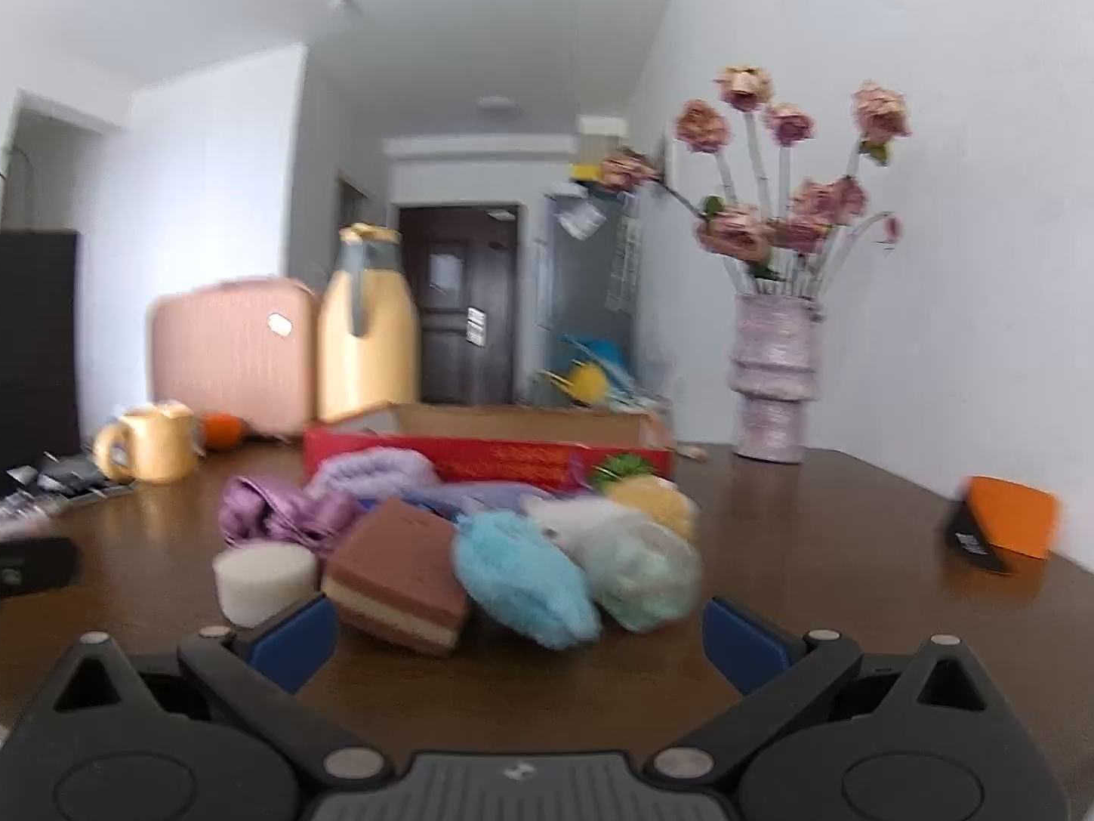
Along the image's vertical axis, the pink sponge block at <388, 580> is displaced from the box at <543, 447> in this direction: down.
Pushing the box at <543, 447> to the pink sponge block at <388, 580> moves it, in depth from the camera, closer
